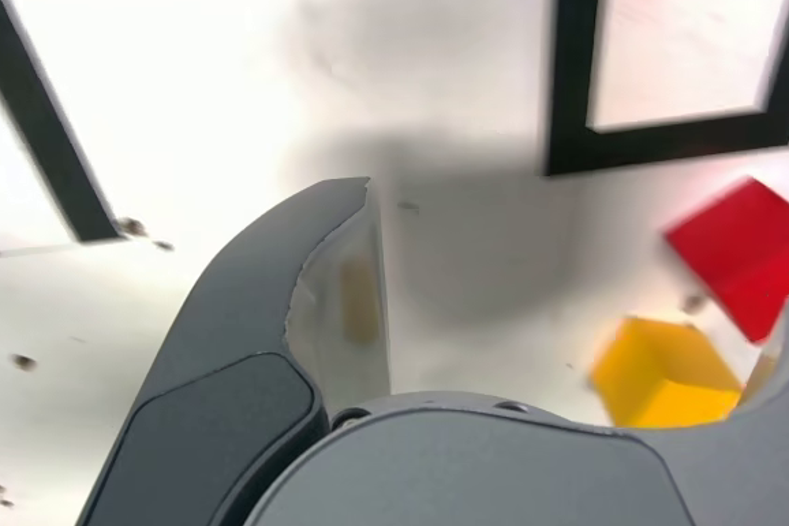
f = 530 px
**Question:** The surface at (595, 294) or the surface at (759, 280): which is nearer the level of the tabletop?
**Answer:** surface at (595, 294)

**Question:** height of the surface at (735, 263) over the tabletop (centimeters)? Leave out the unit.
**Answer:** 3.2

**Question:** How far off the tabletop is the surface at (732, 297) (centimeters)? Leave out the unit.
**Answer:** 4.1

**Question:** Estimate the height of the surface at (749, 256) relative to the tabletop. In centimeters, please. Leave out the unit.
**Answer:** 3.3

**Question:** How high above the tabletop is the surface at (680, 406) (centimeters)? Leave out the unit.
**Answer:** 4.2

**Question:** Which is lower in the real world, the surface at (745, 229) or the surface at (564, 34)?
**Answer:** surface at (564, 34)

